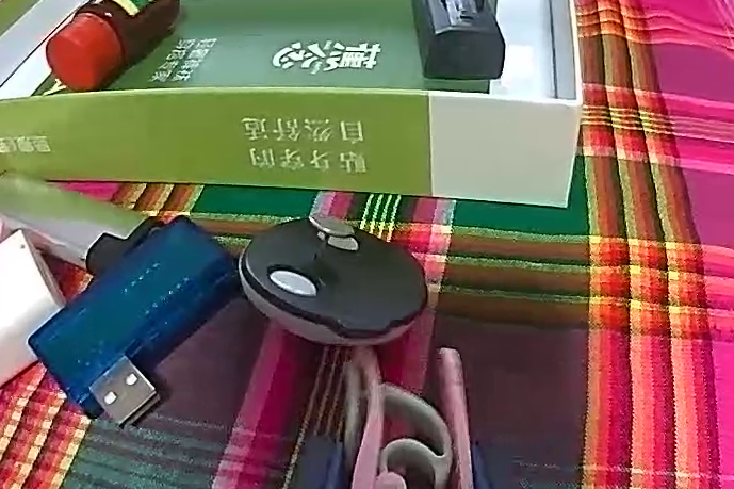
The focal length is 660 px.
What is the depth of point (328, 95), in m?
0.156
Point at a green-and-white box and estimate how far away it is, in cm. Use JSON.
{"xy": [297, 144], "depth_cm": 17.1}
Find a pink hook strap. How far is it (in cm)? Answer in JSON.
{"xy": [420, 485], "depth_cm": 11.5}
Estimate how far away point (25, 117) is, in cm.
17.5
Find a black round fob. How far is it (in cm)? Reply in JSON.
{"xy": [335, 282], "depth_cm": 13.0}
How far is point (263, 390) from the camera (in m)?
0.145
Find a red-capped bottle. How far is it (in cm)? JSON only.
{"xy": [113, 27], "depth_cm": 21.8}
